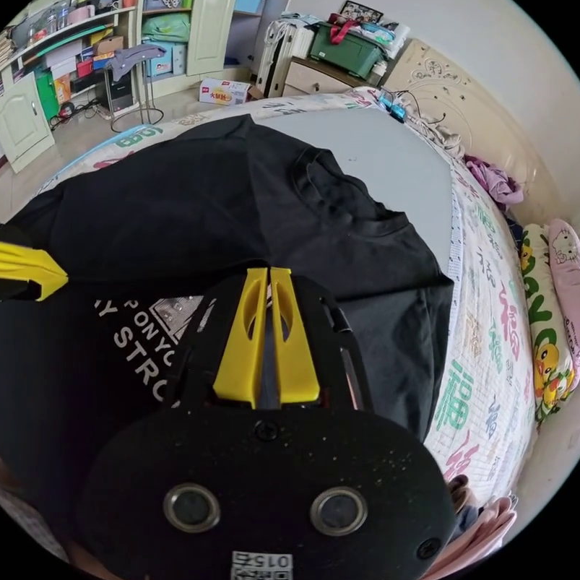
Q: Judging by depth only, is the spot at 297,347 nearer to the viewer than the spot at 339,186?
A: yes
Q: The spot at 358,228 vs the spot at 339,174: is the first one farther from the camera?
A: no
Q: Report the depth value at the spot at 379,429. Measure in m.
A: 0.048
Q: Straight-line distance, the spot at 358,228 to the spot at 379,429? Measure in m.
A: 0.289
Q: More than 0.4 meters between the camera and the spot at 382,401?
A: no
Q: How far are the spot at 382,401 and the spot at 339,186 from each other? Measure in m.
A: 0.326
